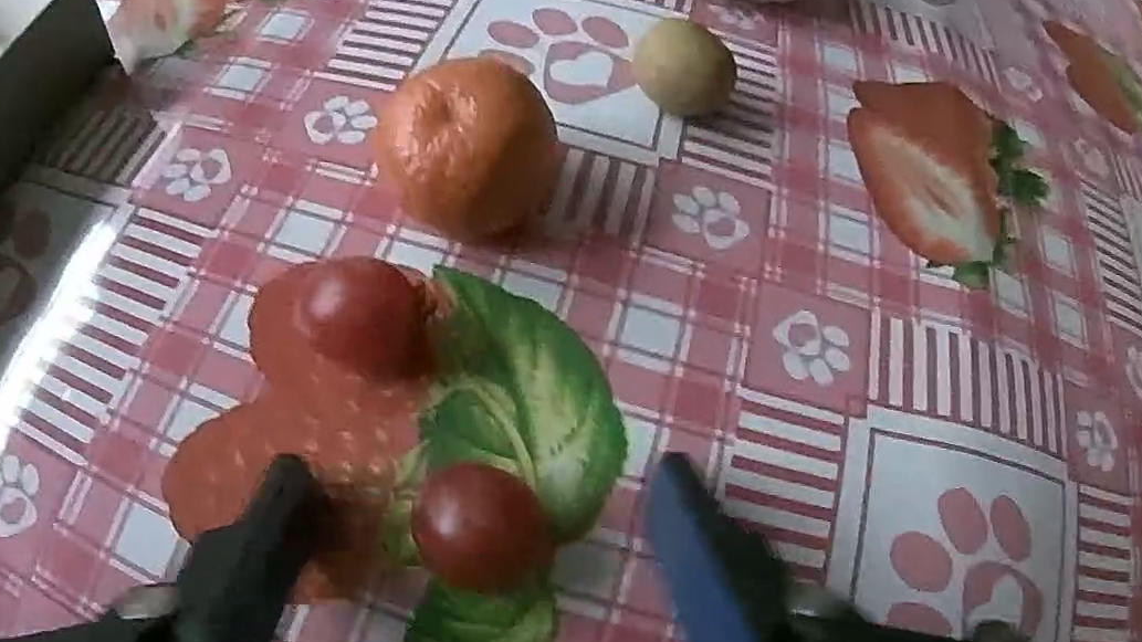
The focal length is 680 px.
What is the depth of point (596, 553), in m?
0.118
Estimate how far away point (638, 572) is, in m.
0.116
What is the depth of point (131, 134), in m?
0.175
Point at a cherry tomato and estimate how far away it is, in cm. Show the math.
Position in the image: (480, 525)
Endpoints: (419, 553), (539, 504)
Apparent size = sqrt((539 - 419)^2 + (553 - 504)^2) = 130 px
Physical size: about 2.2 cm
Distance = focal length * physical size / apparent size = 680 * 2.2 / 130 = 11.5 cm
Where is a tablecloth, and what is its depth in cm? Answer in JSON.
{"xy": [994, 318], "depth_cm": 14.1}
